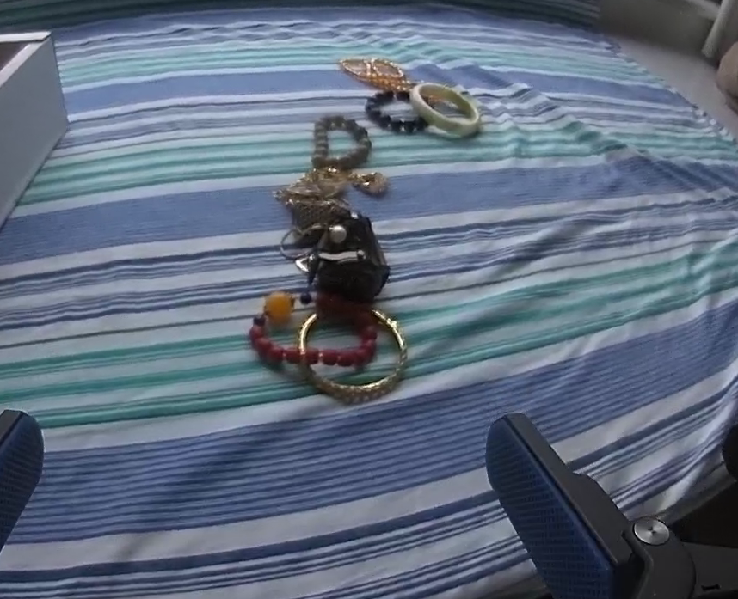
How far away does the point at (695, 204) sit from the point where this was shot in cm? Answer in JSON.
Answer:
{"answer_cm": 51.3}
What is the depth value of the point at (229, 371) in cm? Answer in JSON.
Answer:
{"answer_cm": 29.5}
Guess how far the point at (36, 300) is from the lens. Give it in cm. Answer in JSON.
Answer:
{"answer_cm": 29.6}
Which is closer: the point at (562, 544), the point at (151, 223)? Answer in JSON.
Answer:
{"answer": "point at (562, 544)"}
